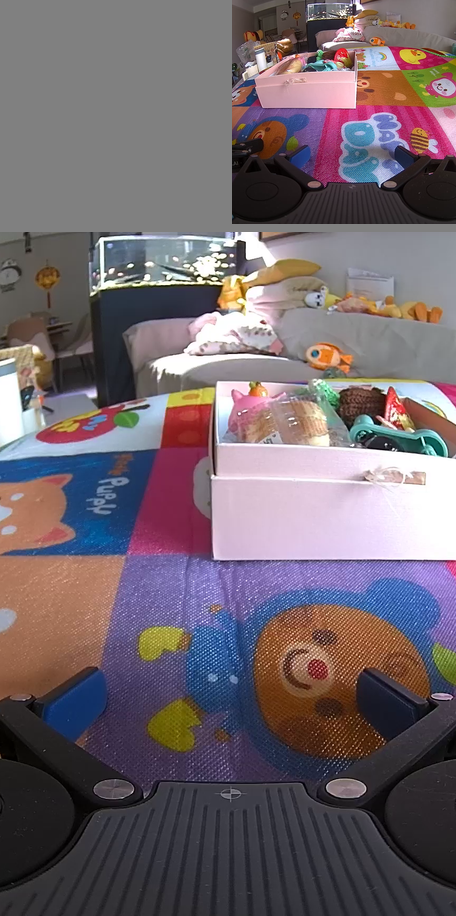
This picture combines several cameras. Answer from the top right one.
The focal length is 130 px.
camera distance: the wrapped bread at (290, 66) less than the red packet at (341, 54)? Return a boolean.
true

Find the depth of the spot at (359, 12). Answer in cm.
roughly 191.4 cm

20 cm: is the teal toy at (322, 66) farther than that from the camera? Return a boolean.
true

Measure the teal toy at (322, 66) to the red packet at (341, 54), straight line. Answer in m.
roughly 0.092 m

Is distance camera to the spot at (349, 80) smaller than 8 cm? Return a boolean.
false

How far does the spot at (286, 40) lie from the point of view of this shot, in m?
roughly 2.093 m

